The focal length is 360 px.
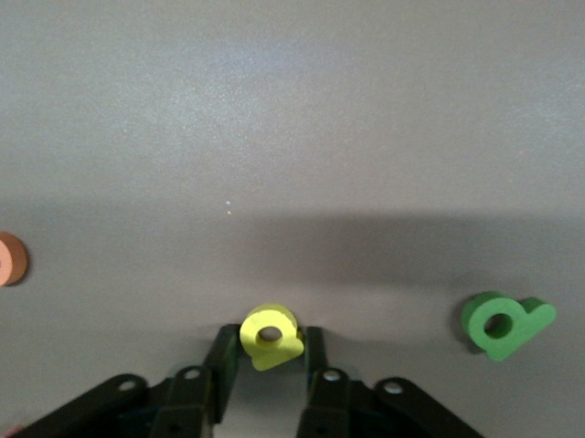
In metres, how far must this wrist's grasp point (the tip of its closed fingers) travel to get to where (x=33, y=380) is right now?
0.12

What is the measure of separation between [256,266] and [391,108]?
0.09 metres

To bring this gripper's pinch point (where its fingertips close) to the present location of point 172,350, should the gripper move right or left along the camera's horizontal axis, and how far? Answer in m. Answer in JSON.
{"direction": "left", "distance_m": 0.045}

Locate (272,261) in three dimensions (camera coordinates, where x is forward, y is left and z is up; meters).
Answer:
(0.153, 0.009, -0.018)

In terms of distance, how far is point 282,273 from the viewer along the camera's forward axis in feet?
0.50

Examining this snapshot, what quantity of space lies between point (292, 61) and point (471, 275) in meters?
0.12

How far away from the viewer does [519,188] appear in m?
0.14

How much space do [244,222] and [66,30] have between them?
110 mm

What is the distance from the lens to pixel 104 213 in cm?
15.5

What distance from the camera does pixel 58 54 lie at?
0.486 feet

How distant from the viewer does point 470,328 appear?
0.473 ft

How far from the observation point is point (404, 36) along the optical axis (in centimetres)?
13.9

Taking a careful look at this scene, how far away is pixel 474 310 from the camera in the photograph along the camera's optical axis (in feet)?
0.47

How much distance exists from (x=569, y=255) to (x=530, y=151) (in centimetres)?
4.6

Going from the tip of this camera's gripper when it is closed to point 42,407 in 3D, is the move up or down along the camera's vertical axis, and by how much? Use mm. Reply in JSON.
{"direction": "down", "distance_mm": 30}

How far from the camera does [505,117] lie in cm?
14.0

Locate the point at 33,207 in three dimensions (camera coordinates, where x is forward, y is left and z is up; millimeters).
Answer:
(157, 117, 6)

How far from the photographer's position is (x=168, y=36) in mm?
145

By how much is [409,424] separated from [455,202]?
8.8cm

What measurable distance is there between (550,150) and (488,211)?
0.03m

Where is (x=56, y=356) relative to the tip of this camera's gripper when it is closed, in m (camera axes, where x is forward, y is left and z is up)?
(0.001, 0.101, -0.004)

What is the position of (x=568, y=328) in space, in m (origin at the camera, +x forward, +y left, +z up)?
(0.148, -0.116, -0.046)
